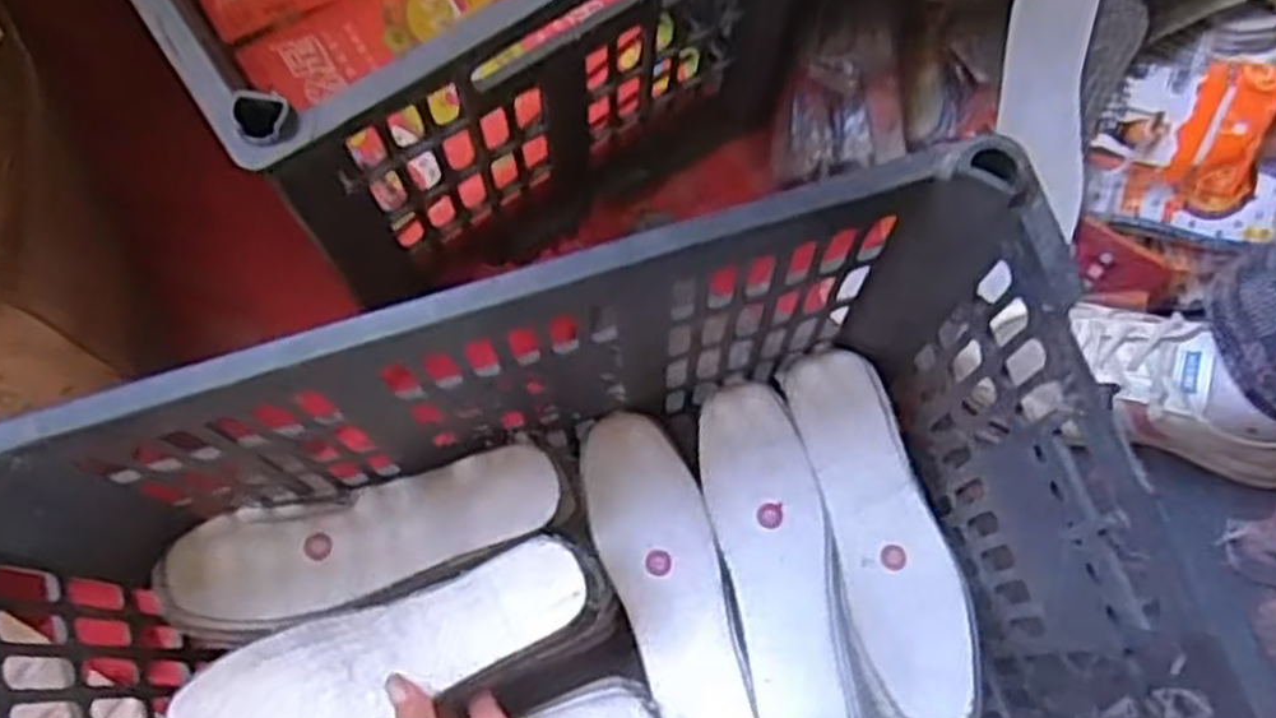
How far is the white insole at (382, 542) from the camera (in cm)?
56.6
